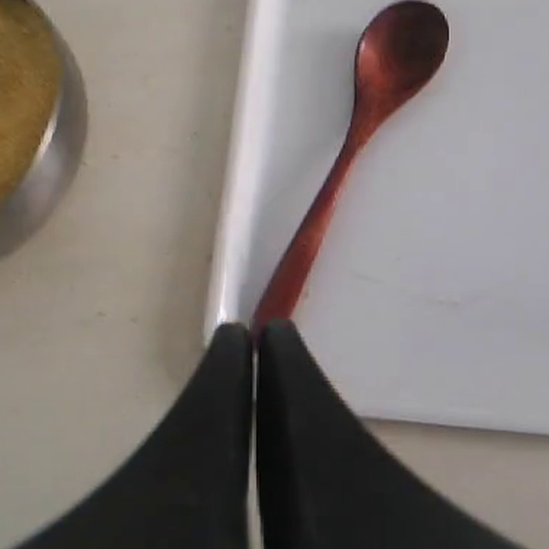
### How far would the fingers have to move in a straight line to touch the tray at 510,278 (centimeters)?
20.8

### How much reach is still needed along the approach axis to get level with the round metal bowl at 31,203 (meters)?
0.173

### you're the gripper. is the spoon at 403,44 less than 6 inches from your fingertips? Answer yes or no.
no

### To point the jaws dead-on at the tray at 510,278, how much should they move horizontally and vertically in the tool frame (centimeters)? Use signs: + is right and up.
(10.7, -6.9)

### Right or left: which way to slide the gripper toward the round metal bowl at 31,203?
left

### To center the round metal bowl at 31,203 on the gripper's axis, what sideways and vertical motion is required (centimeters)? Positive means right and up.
(-9.1, -3.8)

